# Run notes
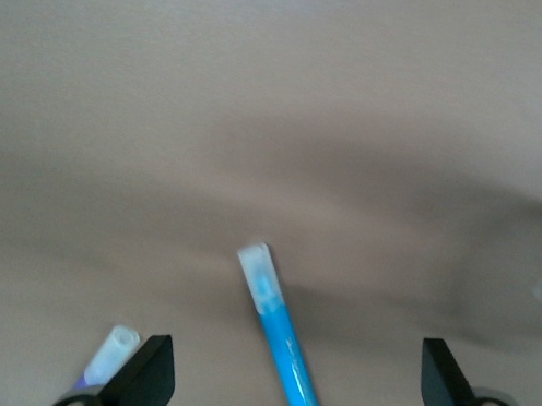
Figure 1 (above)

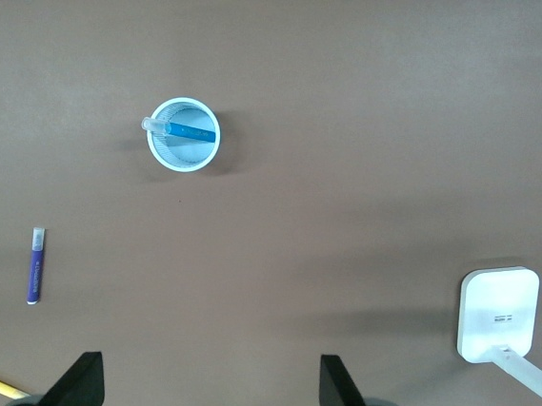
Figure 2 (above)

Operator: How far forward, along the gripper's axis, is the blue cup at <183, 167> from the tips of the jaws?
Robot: 0.318m
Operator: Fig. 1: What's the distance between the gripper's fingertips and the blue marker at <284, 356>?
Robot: 0.080m
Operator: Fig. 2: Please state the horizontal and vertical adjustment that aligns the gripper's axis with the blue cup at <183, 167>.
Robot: 0.057m left; 0.102m up
